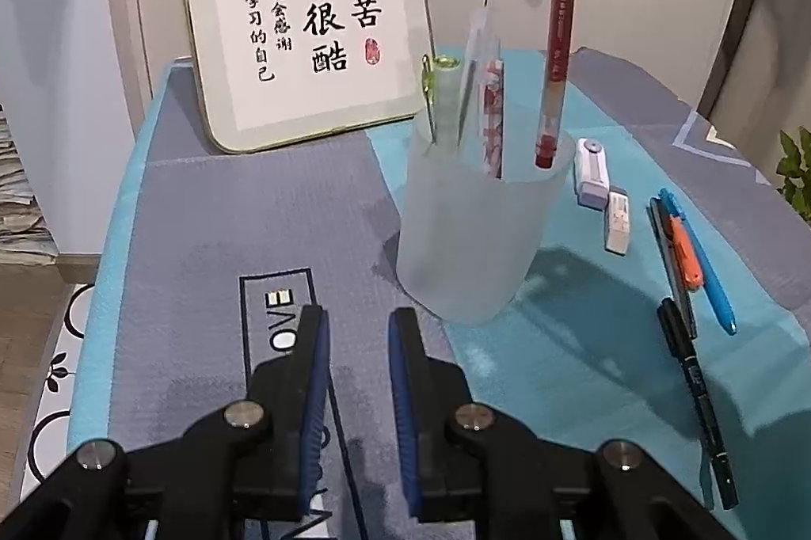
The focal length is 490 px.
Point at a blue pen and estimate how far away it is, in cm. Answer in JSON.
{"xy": [714, 288], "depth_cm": 25.7}
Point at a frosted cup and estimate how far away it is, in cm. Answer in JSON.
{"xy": [472, 230], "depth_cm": 20.3}
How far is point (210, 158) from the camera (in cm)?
33.5
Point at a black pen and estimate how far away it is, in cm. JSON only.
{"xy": [670, 320], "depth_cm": 23.8}
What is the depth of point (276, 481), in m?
0.07
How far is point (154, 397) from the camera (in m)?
0.19
